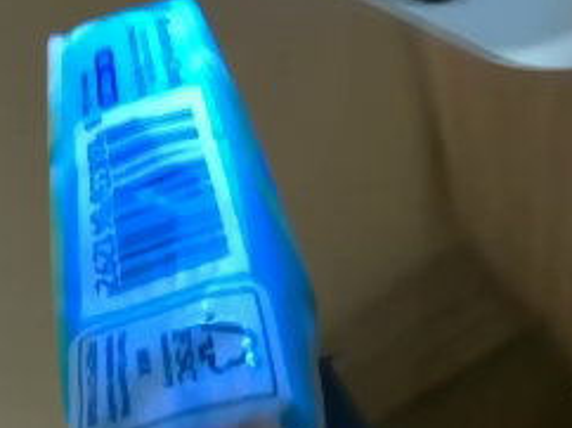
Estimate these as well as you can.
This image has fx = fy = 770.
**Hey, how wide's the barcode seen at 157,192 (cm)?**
1.4 cm

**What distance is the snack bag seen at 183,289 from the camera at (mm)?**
71 mm

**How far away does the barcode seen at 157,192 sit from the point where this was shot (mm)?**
79 mm

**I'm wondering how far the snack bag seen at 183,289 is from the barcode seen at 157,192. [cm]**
1.1 cm

